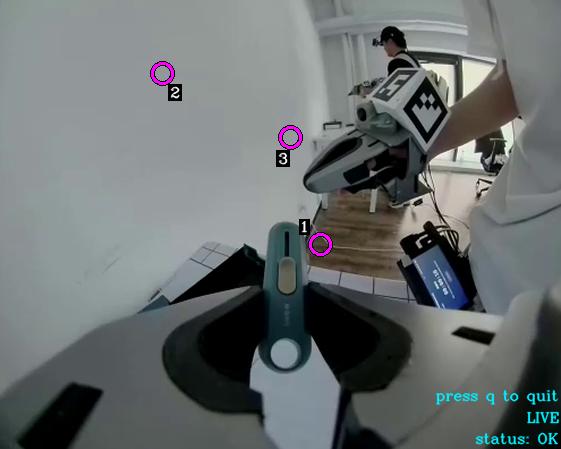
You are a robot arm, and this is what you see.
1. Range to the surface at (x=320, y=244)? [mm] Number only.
1336
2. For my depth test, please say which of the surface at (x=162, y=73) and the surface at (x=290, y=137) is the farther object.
surface at (x=290, y=137)
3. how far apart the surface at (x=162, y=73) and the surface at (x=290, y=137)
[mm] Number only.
759
